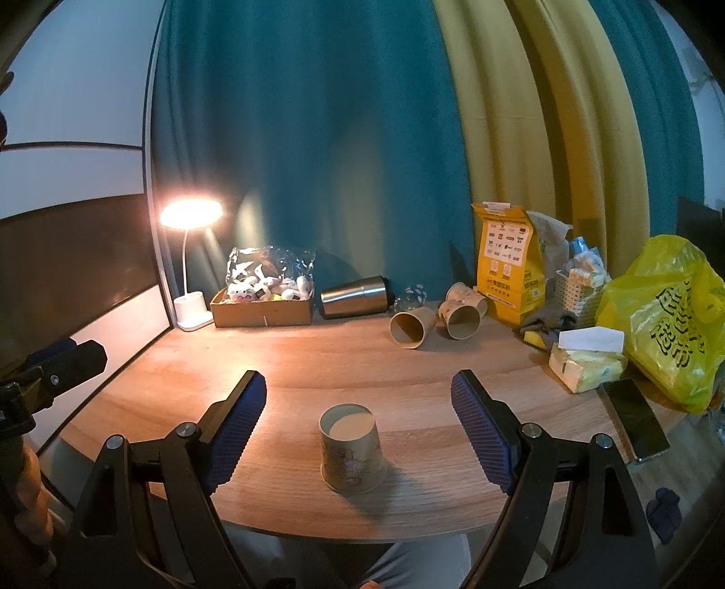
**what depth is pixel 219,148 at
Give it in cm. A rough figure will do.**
58 cm

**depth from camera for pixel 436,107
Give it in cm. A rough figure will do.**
56 cm

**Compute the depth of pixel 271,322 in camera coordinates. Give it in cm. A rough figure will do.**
64 cm

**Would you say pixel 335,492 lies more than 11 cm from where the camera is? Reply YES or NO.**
YES

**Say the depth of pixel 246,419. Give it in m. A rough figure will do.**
0.09 m

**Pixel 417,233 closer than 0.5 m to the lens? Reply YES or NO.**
NO

